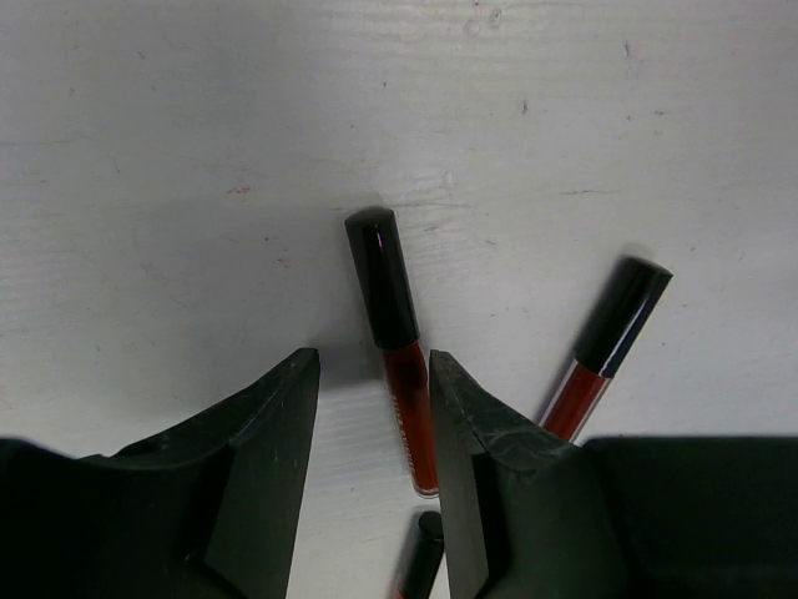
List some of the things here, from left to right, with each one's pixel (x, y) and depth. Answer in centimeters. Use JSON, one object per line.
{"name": "red lip gloss tube", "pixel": [374, 241], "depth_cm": 12.7}
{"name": "red lip gloss tube", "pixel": [636, 285], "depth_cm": 15.1}

